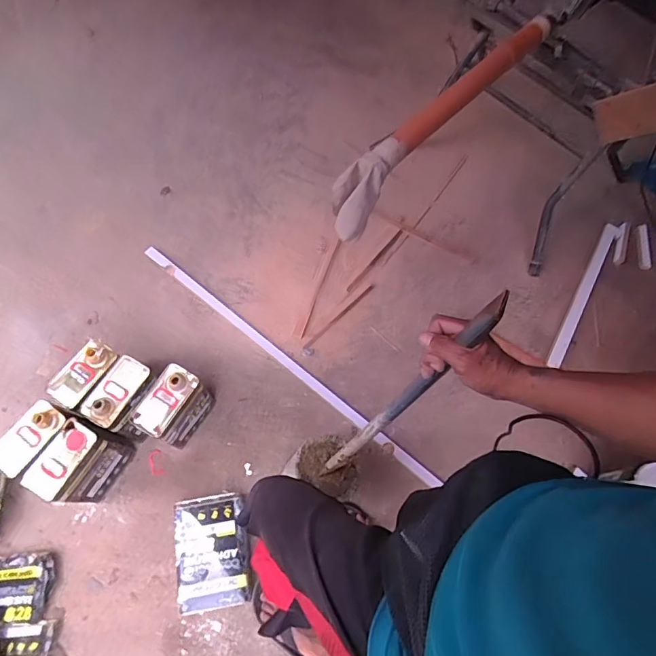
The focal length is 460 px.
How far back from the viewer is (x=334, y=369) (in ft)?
4.686

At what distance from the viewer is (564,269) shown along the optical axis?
162.2 centimetres

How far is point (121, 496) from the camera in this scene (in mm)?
1235

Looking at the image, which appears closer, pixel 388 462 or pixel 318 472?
pixel 318 472

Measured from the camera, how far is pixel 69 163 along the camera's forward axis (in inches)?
66.67

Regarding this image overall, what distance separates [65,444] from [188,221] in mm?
865

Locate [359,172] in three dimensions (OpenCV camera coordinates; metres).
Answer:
(0.070, -0.346, 1.028)

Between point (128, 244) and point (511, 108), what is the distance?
140.4 centimetres

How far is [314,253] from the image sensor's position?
1574 millimetres

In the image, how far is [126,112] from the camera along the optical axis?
1693mm

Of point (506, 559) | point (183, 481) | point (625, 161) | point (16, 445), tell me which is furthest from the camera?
point (625, 161)

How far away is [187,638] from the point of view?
1.120 meters

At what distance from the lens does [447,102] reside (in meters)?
1.031

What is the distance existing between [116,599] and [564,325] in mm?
1532

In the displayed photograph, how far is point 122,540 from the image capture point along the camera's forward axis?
1201 millimetres

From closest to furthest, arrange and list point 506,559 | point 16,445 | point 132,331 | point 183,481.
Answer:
point 506,559 < point 16,445 < point 183,481 < point 132,331

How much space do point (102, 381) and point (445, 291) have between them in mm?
1087

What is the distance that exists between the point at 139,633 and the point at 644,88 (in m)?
1.750

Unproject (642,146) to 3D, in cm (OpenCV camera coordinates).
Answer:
(107.1, -61.8, 157.5)

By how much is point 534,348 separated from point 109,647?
1445 mm

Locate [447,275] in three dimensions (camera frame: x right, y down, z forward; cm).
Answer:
(41.6, -18.2, 160.5)

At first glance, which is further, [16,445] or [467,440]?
[467,440]

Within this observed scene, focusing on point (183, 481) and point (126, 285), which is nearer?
point (183, 481)
